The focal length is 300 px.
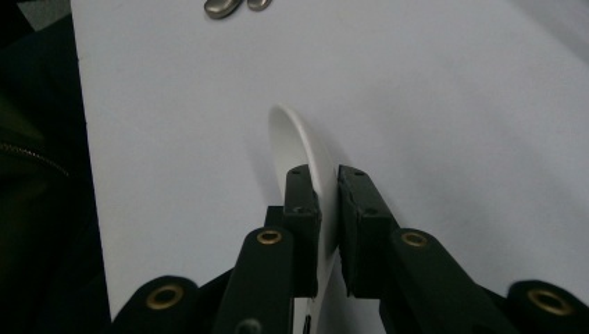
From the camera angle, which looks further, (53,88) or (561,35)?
(53,88)

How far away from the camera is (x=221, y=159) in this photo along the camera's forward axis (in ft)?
0.458

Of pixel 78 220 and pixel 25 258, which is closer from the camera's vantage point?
pixel 25 258

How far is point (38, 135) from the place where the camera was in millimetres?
209

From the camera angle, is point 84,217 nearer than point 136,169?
No

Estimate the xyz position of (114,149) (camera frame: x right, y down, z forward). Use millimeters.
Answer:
(-90, -9, 150)

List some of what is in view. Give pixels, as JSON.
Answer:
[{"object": "white spoon", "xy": [306, 146]}]

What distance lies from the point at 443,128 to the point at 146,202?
5.36 inches

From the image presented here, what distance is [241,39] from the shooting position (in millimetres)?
170

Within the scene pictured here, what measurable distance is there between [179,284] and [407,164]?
101mm

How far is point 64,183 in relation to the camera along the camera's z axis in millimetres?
207

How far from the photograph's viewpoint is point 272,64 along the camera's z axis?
0.522ft

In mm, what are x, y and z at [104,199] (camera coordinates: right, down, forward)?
(-87, 15, 139)

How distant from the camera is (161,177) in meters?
0.140

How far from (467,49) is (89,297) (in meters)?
0.259

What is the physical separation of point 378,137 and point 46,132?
23.6 cm

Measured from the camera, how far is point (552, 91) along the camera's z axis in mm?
132

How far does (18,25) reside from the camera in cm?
37.1
